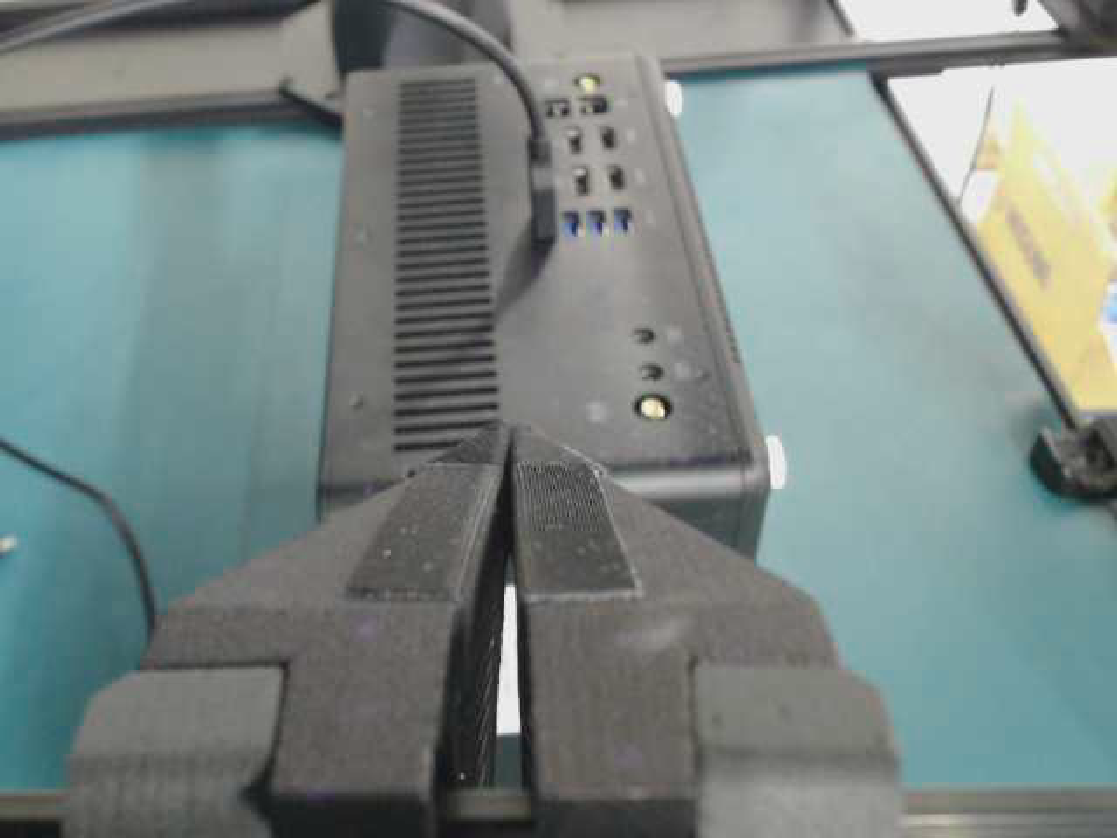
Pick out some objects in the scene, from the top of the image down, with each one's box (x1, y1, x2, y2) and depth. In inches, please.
black cable: [0, 0, 557, 243]; 13.6 in
yellow box: [977, 105, 1117, 414]; 26.6 in
black plastic clamp: [1031, 417, 1117, 501]; 21.0 in
black cable: [0, 438, 157, 642]; 20.4 in

